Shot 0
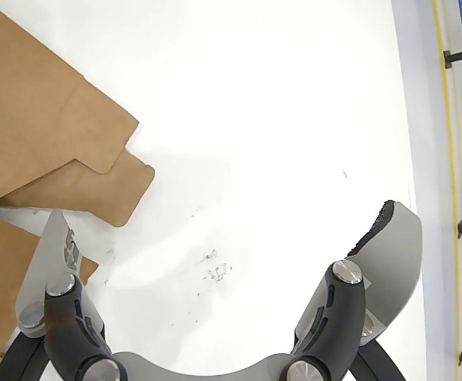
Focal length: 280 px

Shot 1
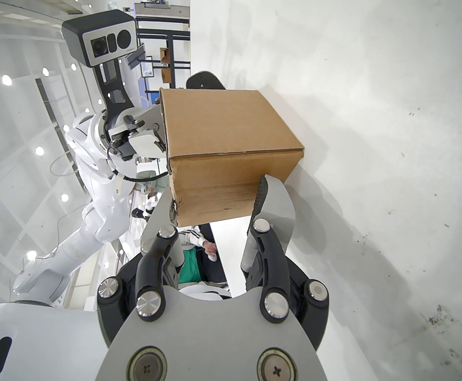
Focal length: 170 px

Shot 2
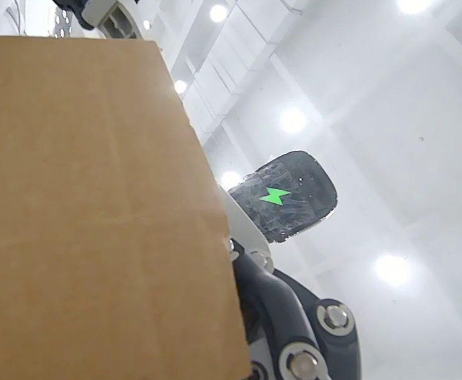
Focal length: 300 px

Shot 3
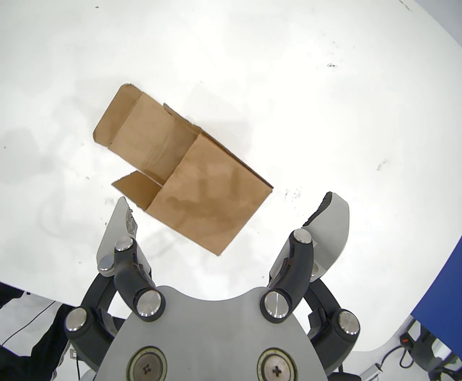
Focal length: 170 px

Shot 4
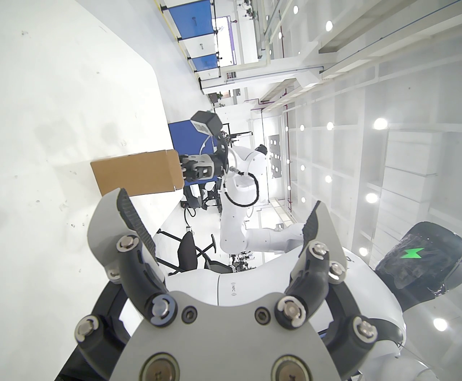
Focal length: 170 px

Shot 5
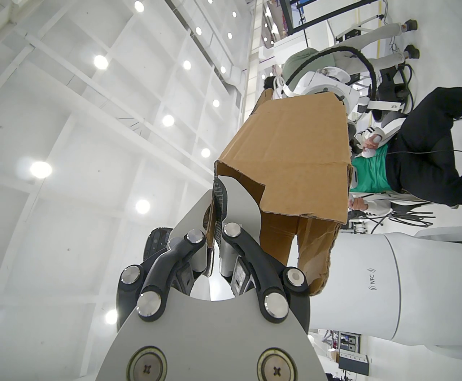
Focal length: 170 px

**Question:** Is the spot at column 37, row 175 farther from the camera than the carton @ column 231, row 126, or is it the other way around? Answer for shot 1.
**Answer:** The spot at column 37, row 175, I'd say.

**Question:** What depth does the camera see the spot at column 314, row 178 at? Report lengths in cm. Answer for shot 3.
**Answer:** The spot at column 314, row 178 sits about 23.7 centimetres away.

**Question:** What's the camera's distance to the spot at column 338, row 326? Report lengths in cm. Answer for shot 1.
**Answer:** Roughly 8.9 centimetres.

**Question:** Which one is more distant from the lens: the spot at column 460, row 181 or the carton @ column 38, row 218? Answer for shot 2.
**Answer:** The spot at column 460, row 181 is more distant.

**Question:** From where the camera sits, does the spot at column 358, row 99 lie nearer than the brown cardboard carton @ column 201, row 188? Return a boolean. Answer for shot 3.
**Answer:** false

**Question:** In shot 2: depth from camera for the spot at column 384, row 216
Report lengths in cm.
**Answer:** I'd say 526.9 centimetres.

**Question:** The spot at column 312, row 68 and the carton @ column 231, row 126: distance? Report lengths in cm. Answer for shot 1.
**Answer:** Best guess: 5.4 centimetres.

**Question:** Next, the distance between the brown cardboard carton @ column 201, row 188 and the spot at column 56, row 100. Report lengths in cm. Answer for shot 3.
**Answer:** Best guess: 20.1 centimetres.

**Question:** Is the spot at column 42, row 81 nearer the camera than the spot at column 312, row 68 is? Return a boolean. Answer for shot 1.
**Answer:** false

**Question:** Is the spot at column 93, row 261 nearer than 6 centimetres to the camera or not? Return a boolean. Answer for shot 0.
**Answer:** false

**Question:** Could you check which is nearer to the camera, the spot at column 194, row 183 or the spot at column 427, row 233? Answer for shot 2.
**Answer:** That would be the spot at column 194, row 183.

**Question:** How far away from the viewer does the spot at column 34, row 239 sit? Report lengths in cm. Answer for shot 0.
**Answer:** About 13.2 centimetres from the camera.

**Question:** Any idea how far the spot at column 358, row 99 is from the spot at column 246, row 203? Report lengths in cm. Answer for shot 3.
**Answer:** It's about 21.9 centimetres.

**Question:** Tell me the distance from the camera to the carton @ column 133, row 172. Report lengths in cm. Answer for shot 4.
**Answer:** Estimated at 33.8 centimetres.

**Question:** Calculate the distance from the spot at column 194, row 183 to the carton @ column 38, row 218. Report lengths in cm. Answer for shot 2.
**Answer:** I'd say 3.7 centimetres.

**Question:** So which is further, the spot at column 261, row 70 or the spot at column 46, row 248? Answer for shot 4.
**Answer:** The spot at column 261, row 70, I'd say.

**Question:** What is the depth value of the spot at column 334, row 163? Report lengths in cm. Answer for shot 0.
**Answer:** Around 27.1 centimetres.

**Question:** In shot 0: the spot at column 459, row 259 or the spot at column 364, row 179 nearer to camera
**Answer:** Pretty sure it's the spot at column 364, row 179.

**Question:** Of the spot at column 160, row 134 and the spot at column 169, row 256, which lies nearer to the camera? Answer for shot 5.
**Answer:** the spot at column 169, row 256

